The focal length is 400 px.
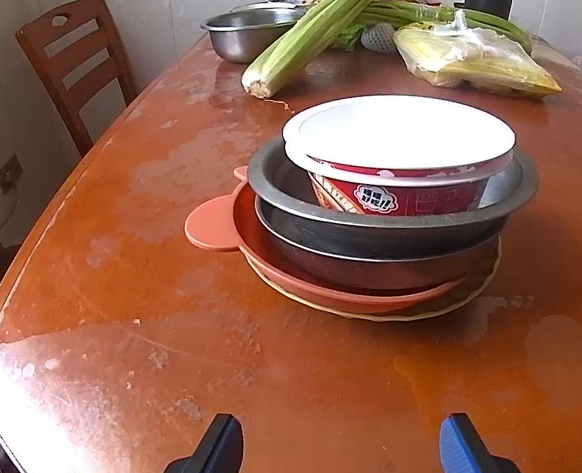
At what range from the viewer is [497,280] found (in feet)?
0.743

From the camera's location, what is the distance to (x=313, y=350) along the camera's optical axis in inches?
7.77

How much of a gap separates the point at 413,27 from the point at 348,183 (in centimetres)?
52.2

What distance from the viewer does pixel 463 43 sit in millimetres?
423

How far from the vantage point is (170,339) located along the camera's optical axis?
208mm

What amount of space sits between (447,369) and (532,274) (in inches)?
4.03

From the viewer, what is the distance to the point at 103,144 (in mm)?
400

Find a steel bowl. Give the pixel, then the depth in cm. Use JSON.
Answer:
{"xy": [251, 33], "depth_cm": 49.7}

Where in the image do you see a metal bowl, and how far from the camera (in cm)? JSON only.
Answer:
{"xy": [392, 237], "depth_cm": 15.0}

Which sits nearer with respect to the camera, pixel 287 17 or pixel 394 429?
pixel 394 429

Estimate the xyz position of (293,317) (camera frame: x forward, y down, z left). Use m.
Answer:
(0.214, 0.043, -0.001)

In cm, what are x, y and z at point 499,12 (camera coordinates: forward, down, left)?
(68.0, -50.5, -40.7)

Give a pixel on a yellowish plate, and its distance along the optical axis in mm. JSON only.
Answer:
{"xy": [447, 308], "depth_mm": 178}

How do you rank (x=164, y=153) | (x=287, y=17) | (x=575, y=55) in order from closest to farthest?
(x=164, y=153) < (x=287, y=17) < (x=575, y=55)

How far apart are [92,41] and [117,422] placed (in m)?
1.202

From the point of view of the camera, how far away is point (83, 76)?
3.219 ft

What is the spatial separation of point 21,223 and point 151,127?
942mm

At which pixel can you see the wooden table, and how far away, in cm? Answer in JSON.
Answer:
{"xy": [349, 384], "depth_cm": 18.2}

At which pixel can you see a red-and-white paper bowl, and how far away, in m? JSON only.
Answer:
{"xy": [398, 154], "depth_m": 0.153}

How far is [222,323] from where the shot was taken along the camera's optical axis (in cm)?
21.4

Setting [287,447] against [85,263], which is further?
[85,263]

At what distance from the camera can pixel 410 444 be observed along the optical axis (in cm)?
15.6
